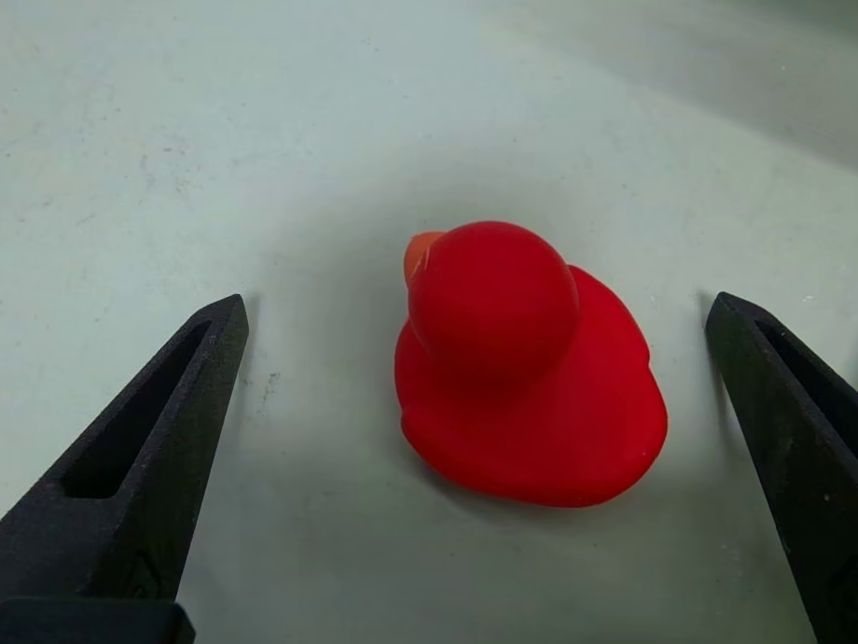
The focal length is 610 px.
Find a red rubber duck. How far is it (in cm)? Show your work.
Location: (527, 388)
Opposite edges: (395, 350), (653, 377)
Apparent size = √((653 - 395)² + (377 - 350)²) = 259 px
Real size ≈ 4.5 cm
Distance = focal length · real size / apparent size = 610 · 4.5 / 259 = 10.6 cm
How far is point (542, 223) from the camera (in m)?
0.141
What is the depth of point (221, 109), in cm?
15.8
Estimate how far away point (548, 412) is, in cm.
10.1
